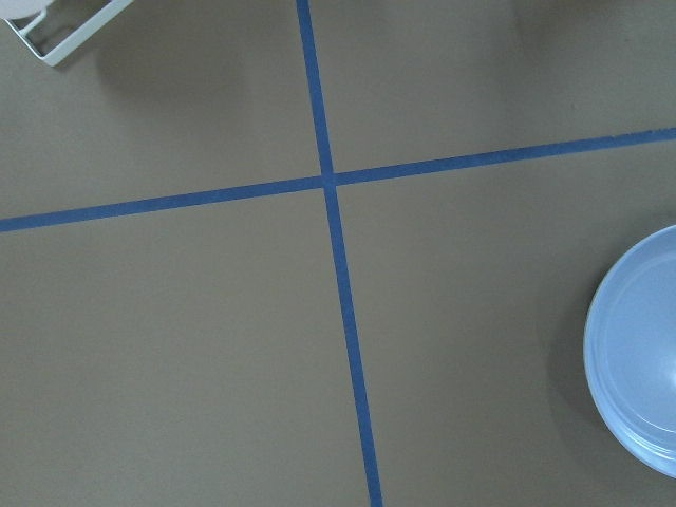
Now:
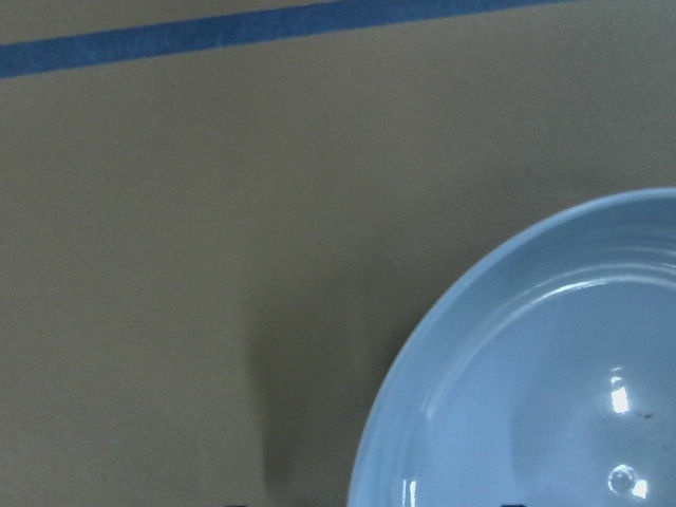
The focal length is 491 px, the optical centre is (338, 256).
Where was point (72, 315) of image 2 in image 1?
[468, 277]
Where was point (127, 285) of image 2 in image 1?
[490, 267]
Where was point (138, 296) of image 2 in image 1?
[494, 271]
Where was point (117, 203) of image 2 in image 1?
[489, 234]
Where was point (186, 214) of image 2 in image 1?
[515, 240]
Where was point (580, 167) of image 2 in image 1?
out of view
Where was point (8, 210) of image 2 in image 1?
[448, 235]
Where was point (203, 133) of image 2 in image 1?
[524, 208]
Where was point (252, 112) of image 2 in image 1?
[544, 200]
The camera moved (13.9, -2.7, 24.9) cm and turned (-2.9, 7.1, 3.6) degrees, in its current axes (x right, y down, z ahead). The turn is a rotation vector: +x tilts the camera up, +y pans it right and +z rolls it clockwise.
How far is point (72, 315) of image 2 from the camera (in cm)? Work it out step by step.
Match in image 1: (468, 277)
Lens distortion: small
With the camera's turn undone = (468, 277) rotated by (2.9, -7.1, -3.6) degrees = (405, 246)
Shift in x = 405 - 72 = 333 px
Pixels from centre = 405 - 338 = 67 px
Depth = (focal length * move right - pixels from centre * move ahead) / shift = (491 * 13.9 - 67 * 24.9) / 333 = (6824.9 - 1668.3) / 333 = 5156.6 / 333 = 15.5 cm
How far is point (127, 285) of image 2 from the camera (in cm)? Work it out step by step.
Match in image 1: (490, 267)
Lens distortion: small
With the camera's turn undone = (490, 267) rotated by (2.9, -7.1, -3.6) degrees = (425, 235)
Shift in x = 425 - 127 = 298 px
Pixels from centre = 425 - 338 = 87 px
Depth = (focal length * move right - pixels from centre * move ahead) / shift = (491 * 13.9 - 87 * 24.9) / 298 = (6824.9 - 2166.3) / 298 = 4658.6 / 298 = 15.6 cm
